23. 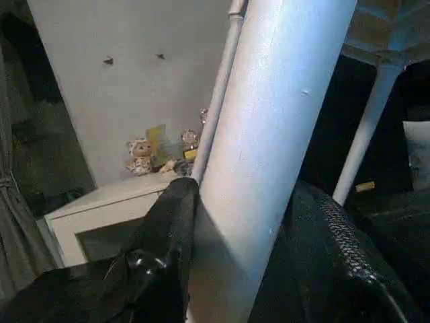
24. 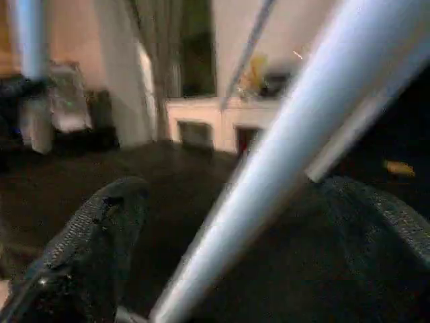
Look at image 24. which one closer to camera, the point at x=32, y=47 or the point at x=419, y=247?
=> the point at x=419, y=247
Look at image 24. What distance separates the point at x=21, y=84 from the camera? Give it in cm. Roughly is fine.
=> about 34 centimeters
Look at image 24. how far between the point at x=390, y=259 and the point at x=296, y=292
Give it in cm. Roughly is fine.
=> about 24 centimeters
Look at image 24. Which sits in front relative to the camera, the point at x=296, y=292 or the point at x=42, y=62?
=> the point at x=296, y=292
